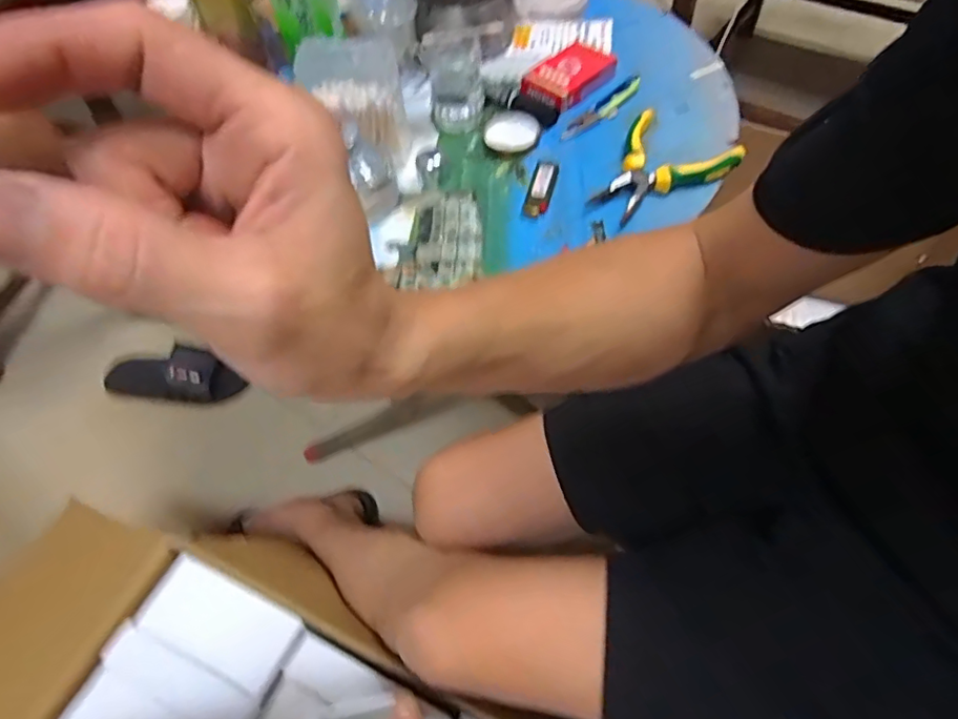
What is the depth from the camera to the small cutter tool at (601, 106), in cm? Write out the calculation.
Edge pixels: (562, 139), (640, 79)
Actual span parallel to the image plane ≈ 9.9 cm
Span in the image = √((640 - 562)² + (139 - 79)²) = 98 px
Focal length ≈ 590 px
Depth = focal length · actual span / span in the image = 590 · 9.9 / 98 = 59.6 cm
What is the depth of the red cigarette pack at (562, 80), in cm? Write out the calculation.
Edge pixels: (520, 91), (616, 59)
Actual span parallel to the image plane ≈ 10.4 cm
Span in the image = √((616 - 520)² + (91 - 59)²) = 101 px
Depth = focal length · actual span / span in the image = 590 · 10.4 / 101 = 60.8 cm
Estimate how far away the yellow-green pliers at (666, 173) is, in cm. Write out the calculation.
Edge pixels: (650, 108), (594, 205)
Actual span parallel to the image plane ≈ 10.0 cm
Span in the image = √((650 - 594)² + (205 - 108)²) = 112 px
Depth = focal length · actual span / span in the image = 590 · 10.0 / 112 = 52.7 cm
